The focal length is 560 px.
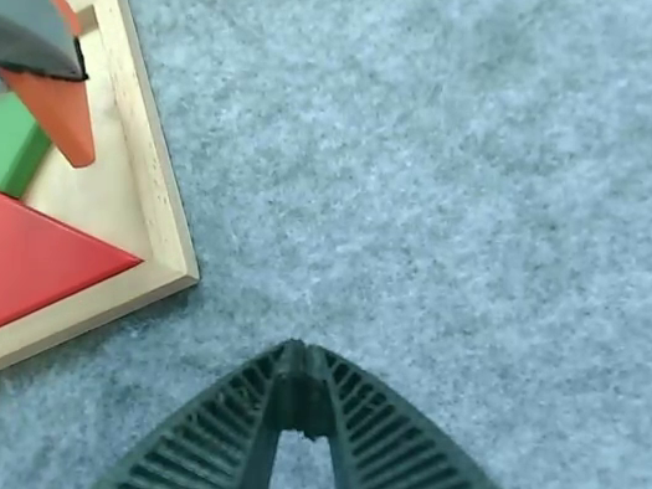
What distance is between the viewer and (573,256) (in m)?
0.142

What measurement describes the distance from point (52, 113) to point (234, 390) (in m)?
0.092

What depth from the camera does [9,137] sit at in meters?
0.193

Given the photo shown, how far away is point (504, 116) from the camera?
157 millimetres

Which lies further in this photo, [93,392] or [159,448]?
[93,392]

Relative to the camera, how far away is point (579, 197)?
0.476 feet

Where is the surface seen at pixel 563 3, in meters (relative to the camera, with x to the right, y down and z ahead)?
(0.069, -0.070, 0.162)

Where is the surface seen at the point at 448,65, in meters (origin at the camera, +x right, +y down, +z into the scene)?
(0.037, -0.053, 0.166)

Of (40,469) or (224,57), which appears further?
(224,57)

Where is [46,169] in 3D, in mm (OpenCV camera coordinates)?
(-96, -26, 196)

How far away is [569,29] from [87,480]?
7.41 inches

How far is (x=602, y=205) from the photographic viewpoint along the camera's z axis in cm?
14.3

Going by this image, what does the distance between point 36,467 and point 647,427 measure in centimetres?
16.6

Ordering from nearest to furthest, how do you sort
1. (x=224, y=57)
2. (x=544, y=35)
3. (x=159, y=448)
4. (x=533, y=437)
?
(x=159, y=448) → (x=533, y=437) → (x=544, y=35) → (x=224, y=57)

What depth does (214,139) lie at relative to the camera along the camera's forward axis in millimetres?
183

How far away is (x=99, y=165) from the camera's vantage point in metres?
0.190

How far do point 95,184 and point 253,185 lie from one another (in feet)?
0.184

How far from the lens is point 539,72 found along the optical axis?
0.518 ft

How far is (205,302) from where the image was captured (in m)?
0.167

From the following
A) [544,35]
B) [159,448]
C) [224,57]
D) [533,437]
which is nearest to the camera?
[159,448]

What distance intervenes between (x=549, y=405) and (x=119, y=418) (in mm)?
118

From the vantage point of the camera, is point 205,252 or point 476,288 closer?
point 476,288

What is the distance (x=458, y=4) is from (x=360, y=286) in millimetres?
92
